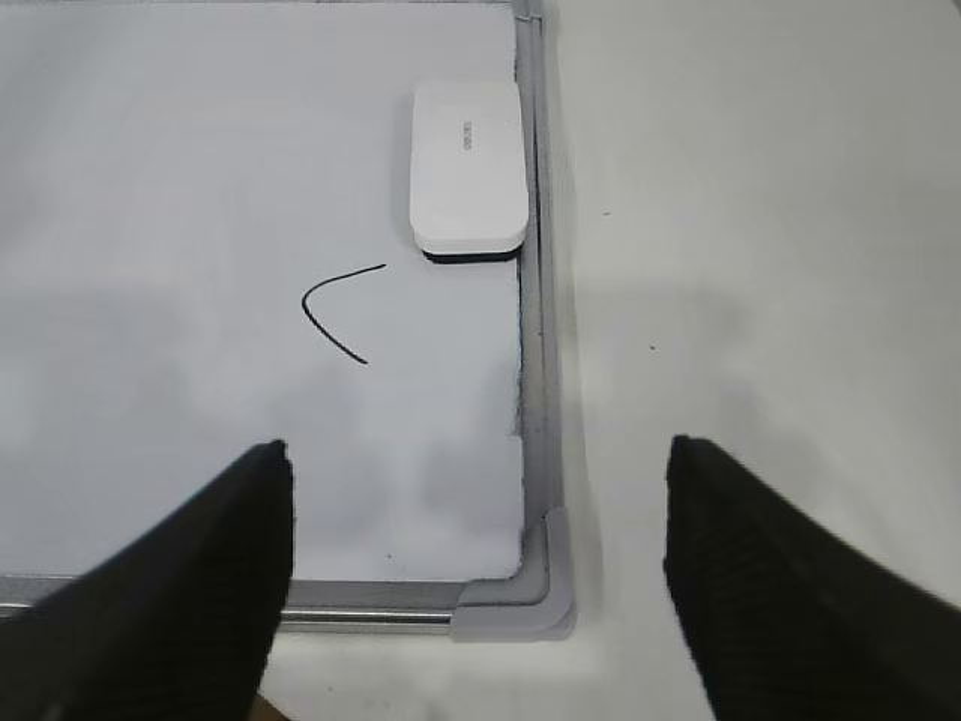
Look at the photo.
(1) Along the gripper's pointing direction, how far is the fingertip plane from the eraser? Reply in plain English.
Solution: Roughly 29.3 cm ahead of the tips.
